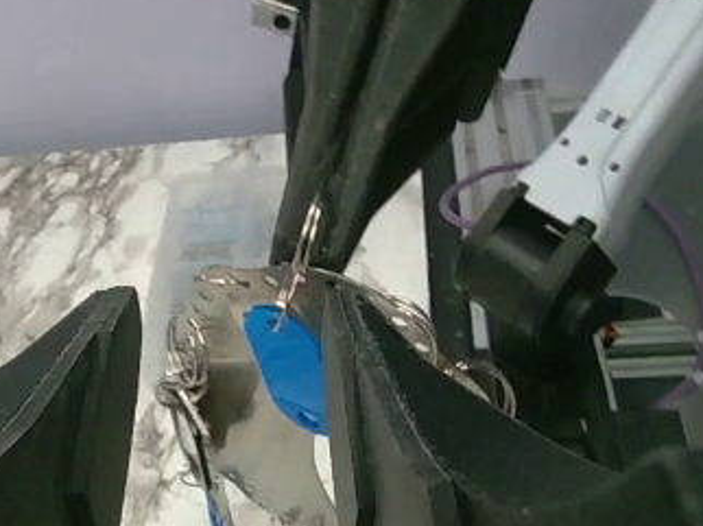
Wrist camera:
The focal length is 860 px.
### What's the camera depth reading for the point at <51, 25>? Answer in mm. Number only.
761

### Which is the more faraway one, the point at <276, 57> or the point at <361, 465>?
point at <276, 57>

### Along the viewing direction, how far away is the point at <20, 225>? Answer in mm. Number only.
775

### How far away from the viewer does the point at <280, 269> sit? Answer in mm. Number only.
208

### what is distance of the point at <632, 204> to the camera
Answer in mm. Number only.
513

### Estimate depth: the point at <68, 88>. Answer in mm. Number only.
816

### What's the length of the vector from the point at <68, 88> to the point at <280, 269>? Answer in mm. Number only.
684

